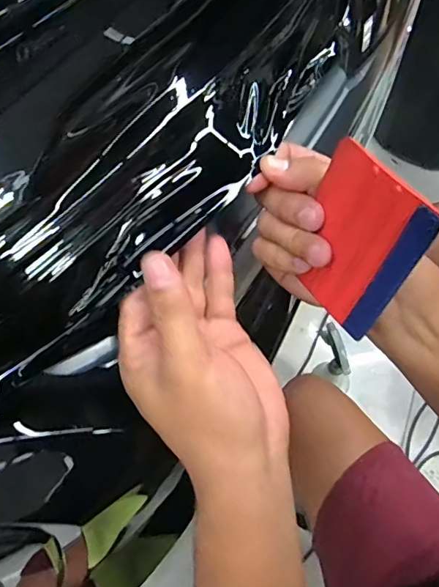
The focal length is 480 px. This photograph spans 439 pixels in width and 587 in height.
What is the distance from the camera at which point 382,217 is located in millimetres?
247

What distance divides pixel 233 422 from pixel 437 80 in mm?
1257

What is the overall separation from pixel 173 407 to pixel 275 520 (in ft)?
0.28

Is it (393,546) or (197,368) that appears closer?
(197,368)

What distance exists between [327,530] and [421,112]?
114.6 centimetres

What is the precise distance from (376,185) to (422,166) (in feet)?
4.42

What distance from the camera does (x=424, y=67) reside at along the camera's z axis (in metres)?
1.18

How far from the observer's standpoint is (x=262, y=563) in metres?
0.25

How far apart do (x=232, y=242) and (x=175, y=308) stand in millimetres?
116

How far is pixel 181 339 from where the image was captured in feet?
0.79

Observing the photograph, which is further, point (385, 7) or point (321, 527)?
point (321, 527)

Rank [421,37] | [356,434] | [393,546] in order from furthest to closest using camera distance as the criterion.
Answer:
[421,37], [356,434], [393,546]

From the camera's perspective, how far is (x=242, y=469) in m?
0.25

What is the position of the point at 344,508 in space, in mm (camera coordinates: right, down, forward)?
(144, 247, 567)

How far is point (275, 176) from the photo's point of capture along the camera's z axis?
28.3 centimetres

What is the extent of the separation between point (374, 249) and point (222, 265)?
9.0cm

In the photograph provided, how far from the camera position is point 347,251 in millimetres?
275

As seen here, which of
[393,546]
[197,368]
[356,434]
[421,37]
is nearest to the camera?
[197,368]

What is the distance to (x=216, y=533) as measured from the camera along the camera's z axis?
0.25 m

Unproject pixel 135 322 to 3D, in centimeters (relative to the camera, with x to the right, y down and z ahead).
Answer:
(-4.6, 1.5, 26.6)

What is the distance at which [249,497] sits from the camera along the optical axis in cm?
24.9

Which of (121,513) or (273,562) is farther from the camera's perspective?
(121,513)

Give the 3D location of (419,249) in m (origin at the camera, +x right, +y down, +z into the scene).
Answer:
(0.099, -0.022, 0.238)
